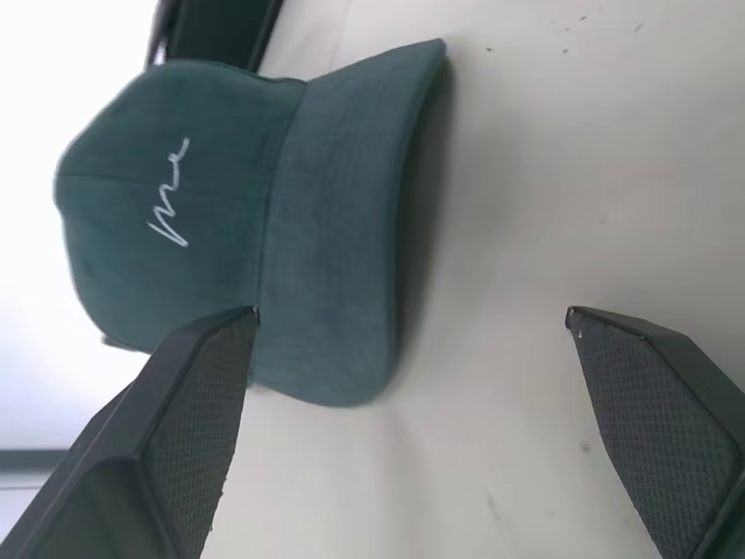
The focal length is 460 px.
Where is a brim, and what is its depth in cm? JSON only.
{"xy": [327, 303], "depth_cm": 17.4}
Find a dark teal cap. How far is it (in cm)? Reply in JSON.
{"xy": [224, 186], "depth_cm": 20.3}
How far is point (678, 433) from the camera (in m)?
0.066
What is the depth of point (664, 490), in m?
0.069
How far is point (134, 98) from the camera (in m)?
0.226
